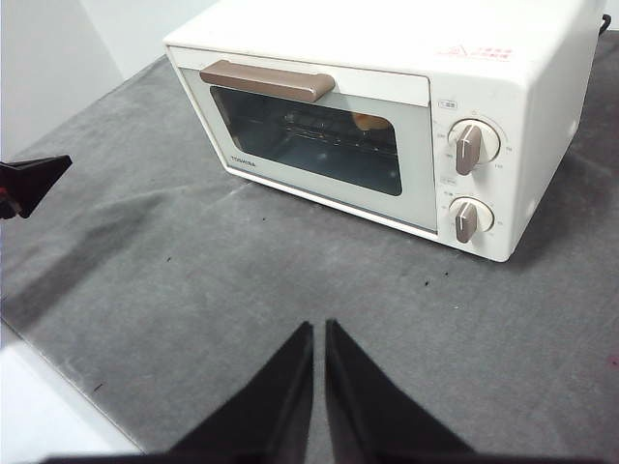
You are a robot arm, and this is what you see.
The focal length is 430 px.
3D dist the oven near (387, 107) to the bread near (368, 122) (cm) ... 3.3
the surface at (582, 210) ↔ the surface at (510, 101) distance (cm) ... 22.5
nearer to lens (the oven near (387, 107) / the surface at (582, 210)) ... oven near (387, 107)
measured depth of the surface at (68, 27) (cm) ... 138.0
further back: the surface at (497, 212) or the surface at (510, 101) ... surface at (497, 212)
